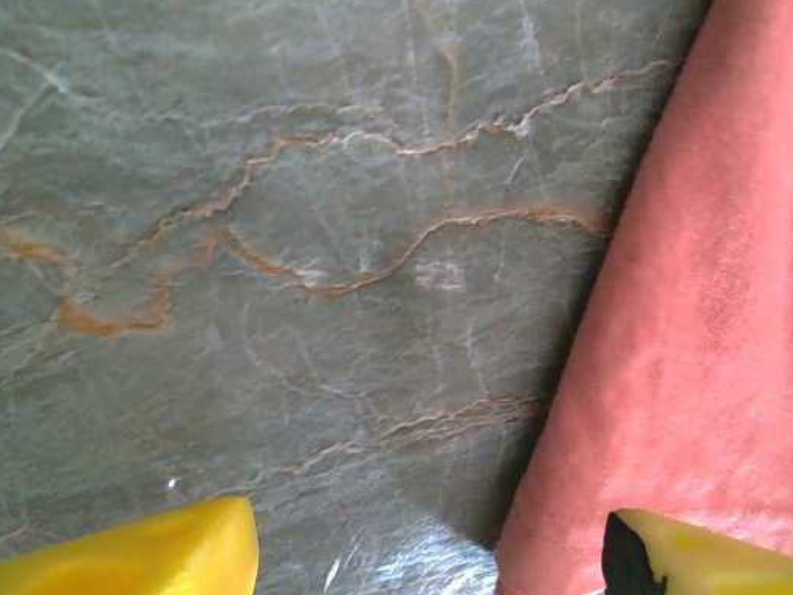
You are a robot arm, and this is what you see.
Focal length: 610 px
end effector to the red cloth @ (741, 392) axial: 4 centimetres
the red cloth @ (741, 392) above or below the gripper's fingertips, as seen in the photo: above
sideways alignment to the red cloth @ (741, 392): 7 centimetres right
